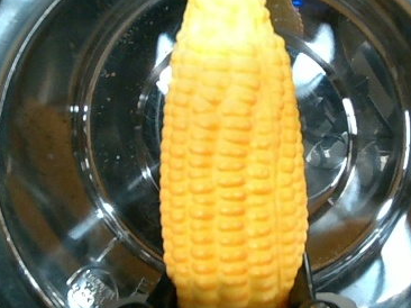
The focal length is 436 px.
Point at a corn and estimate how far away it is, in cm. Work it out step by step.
Position in the image: (232, 159)
Opposite edges: (161, 156), (302, 156)
Size in the image = 302 − 161 = 141 px
Real size ≈ 4.3 cm
Depth = focal length × real size / size in the image = 436 × 4.3 / 141 = 13.3 cm
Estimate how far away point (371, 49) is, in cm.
20.2
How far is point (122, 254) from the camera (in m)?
0.226
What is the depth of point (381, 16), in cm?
17.7
